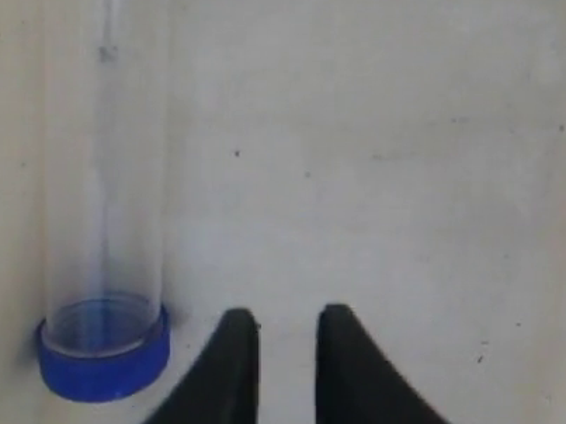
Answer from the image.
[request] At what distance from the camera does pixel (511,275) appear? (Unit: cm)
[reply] about 18.1 cm
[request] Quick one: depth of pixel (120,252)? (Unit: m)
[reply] about 0.196 m
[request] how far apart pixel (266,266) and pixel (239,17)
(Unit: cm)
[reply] about 6.7 cm
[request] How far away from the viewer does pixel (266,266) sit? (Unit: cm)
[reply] about 19.2 cm
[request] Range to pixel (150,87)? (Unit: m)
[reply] about 0.177 m
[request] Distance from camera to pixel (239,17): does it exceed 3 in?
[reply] yes
